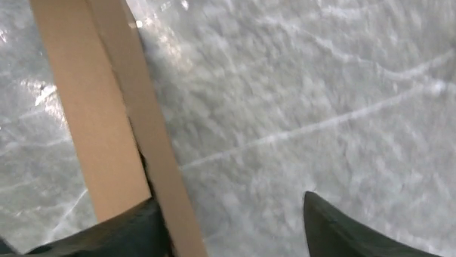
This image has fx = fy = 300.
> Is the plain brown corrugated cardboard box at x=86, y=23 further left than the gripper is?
Yes.
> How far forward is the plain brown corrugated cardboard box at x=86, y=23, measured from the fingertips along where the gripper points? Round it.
About 5 centimeters.
